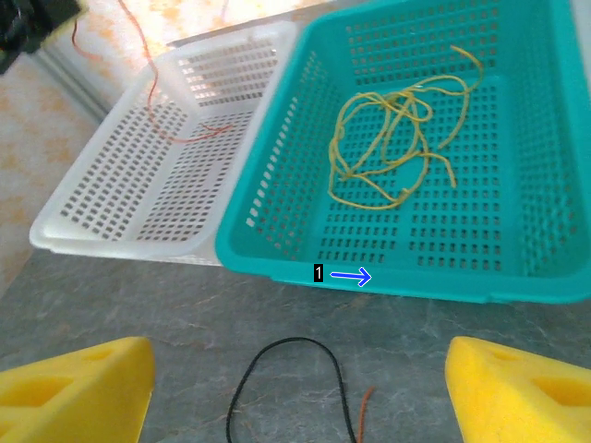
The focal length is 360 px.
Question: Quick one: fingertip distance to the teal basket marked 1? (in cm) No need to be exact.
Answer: 14 cm from the fingertips.

